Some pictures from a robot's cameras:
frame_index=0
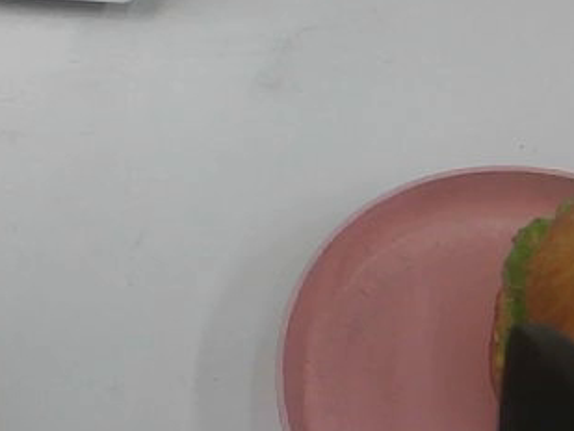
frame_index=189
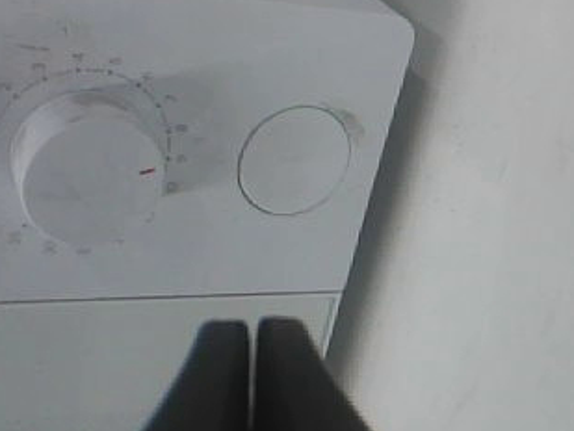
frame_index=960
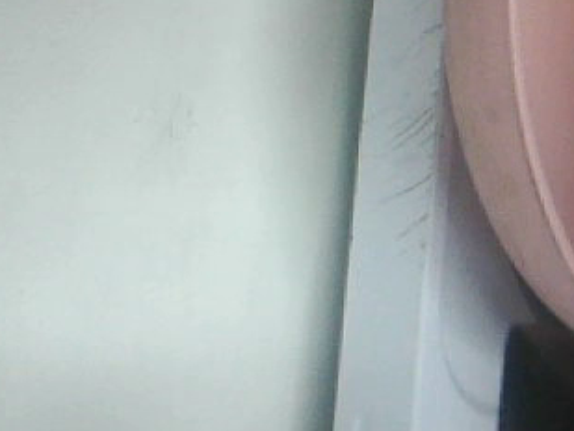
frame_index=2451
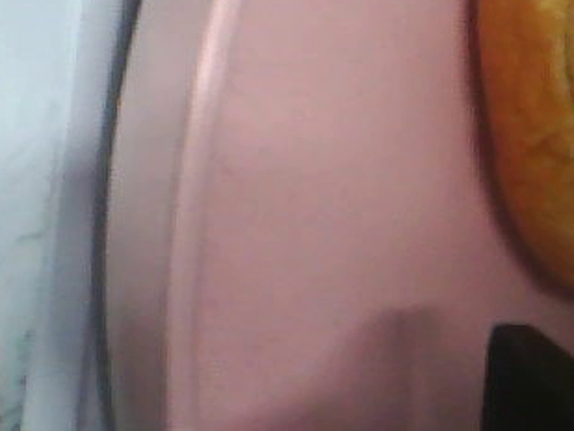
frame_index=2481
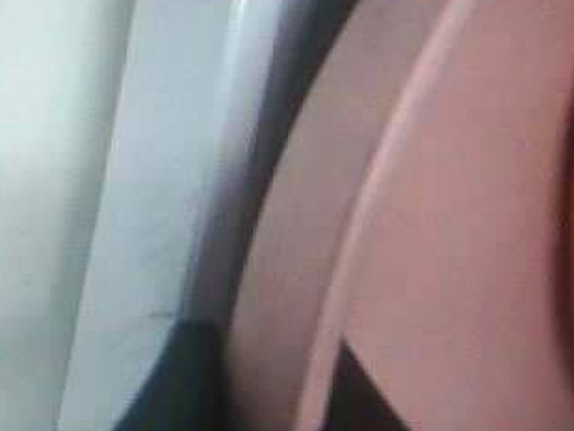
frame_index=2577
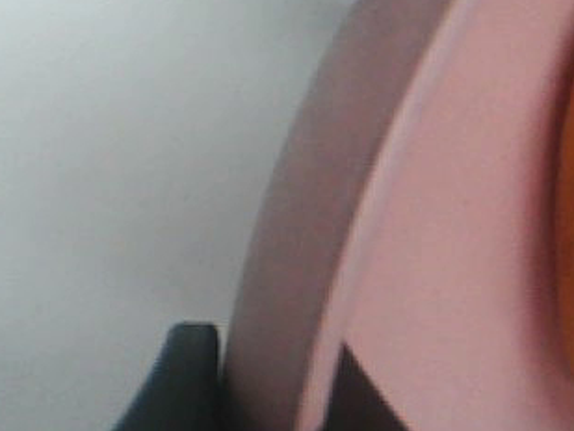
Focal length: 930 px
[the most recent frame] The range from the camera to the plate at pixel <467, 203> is 14.7 cm.
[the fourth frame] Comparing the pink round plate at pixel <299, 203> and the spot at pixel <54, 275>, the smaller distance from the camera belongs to the spot at pixel <54, 275>.
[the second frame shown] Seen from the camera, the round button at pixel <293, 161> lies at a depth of 26.9 cm.
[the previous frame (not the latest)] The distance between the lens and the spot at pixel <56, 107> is 16.1 cm.
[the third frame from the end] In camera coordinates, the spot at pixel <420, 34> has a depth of 14.9 cm.
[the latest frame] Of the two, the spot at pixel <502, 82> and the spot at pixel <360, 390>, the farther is the spot at pixel <502, 82>.
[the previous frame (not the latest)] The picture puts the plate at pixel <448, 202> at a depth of 14.4 cm.
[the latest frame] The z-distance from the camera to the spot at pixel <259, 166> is 28.6 cm.
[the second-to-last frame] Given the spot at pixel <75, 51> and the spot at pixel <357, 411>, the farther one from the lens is the spot at pixel <75, 51>.
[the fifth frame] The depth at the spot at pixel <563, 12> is 14.8 cm.
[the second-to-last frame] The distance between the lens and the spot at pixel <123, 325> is 13.6 cm.
